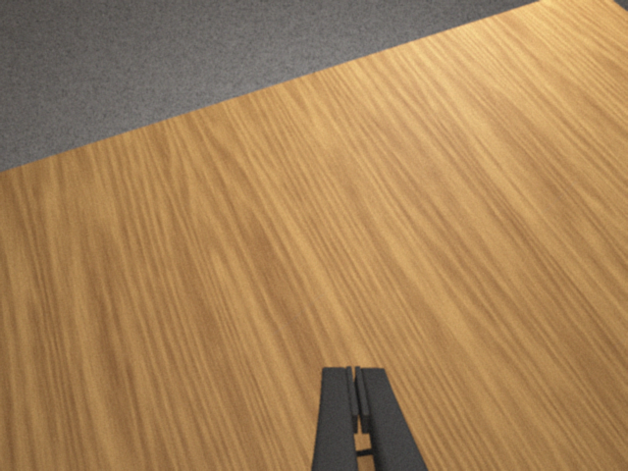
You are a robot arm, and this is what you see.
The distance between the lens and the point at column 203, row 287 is 0.42m.
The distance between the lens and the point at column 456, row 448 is 0.35m.
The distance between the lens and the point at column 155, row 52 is 1.82m.
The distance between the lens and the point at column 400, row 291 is 0.42m.
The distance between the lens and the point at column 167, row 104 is 1.68m.
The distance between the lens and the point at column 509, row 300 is 0.41m.
